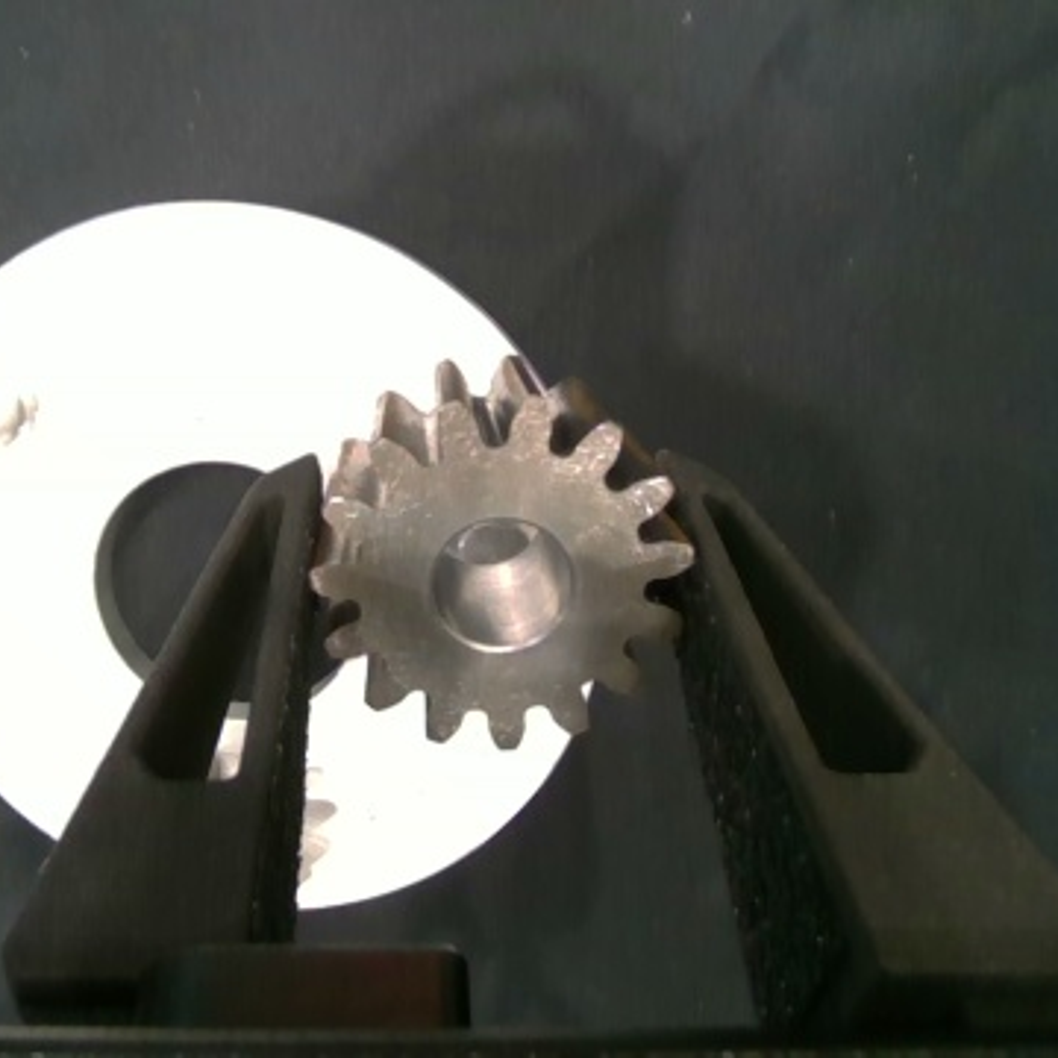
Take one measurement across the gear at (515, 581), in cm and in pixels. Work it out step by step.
Physical size ≈ 4.1 cm
Opposite edges: (344, 446), (637, 678)
Size in the image = √((637 − 344)² + (678 − 446)²) = 374 px
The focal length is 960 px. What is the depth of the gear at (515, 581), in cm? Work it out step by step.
Distance from the camera = focal length × physical size ÷ size in the image = 960 × 4.1 ÷ 374 = 10.5 cm
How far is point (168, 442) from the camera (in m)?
0.172
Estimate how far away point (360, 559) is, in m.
0.102
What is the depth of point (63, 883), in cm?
6.9
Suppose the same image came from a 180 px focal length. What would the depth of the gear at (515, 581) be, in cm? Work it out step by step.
Distance from the camera = focal length × physical size ÷ size in the image = 180 × 4.1 ÷ 374 = 2.0 cm
